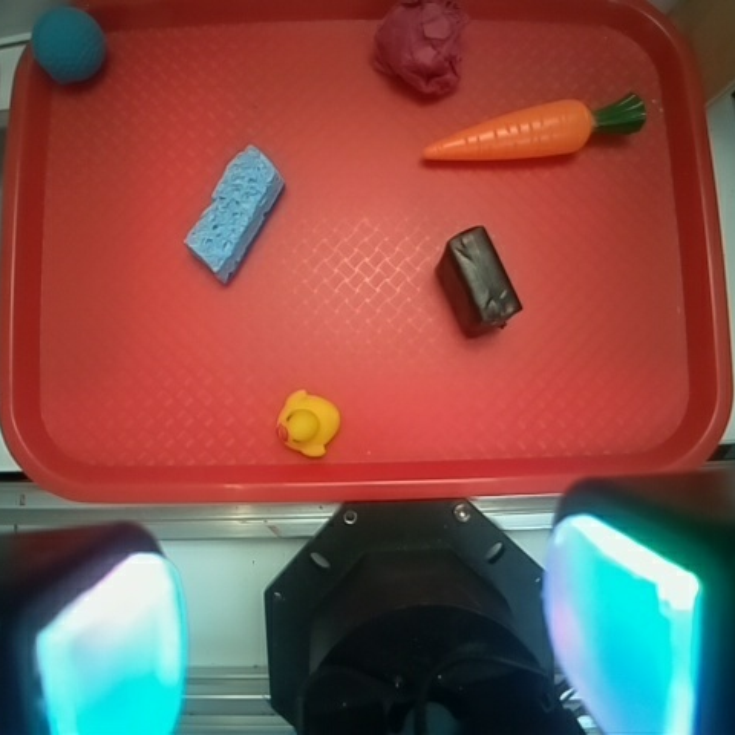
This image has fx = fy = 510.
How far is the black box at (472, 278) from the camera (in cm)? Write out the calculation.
Actual size ~ 4.9 cm
Edges: (453, 236), (496, 327)
Size in the image = sqrt((496 - 453)**2 + (327 - 236)**2) = 101 px
Depth = focal length * actual size / size in the image = 510 * 4.9 / 101 = 24.7 cm
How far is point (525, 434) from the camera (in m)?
0.279
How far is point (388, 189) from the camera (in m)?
0.282
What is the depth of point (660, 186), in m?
0.287
